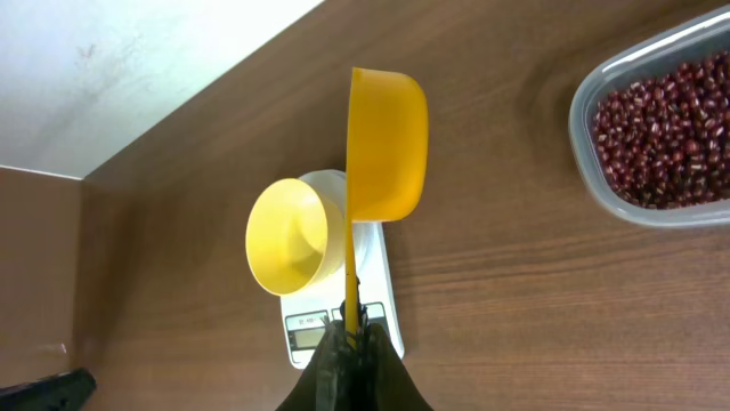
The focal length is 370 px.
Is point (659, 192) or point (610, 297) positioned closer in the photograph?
point (659, 192)

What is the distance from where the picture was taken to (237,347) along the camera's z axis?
20.51 inches

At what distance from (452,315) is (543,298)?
8.4 cm

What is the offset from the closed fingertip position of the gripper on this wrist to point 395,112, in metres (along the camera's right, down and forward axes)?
(0.010, -0.061, 0.012)

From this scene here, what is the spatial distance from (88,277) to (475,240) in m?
0.90

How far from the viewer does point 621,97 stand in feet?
0.85

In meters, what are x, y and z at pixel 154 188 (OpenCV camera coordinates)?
(-0.411, -0.032, 0.730)

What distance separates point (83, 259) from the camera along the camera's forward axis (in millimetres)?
880

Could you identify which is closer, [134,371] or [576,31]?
[576,31]

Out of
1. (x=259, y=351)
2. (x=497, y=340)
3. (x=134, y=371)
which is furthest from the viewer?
(x=134, y=371)

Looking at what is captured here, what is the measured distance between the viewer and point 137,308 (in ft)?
2.30

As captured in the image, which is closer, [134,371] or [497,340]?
[497,340]

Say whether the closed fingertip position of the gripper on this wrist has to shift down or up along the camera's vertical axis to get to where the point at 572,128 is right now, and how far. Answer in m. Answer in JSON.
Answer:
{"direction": "up", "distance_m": 0.088}

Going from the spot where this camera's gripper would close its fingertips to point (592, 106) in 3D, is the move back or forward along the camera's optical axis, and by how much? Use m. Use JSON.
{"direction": "forward", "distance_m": 0.163}

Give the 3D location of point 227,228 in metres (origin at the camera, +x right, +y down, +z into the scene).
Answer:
(-0.208, 0.037, 0.575)

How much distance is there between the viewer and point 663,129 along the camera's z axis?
0.25m

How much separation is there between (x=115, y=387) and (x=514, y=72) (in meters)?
0.86

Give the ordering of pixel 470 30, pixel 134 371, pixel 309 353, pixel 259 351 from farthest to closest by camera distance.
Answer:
pixel 134 371
pixel 259 351
pixel 309 353
pixel 470 30

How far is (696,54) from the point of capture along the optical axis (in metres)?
0.23

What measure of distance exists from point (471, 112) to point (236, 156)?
0.38 metres

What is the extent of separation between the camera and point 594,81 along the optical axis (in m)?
0.25

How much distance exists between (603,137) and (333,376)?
0.905ft

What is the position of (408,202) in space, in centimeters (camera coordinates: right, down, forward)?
(1.4, -0.1, 11.1)

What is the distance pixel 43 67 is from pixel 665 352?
0.85 m

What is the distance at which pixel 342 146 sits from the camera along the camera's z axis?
0.46 metres

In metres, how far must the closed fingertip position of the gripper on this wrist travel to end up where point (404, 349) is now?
0.31

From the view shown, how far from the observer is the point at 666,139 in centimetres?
24.6
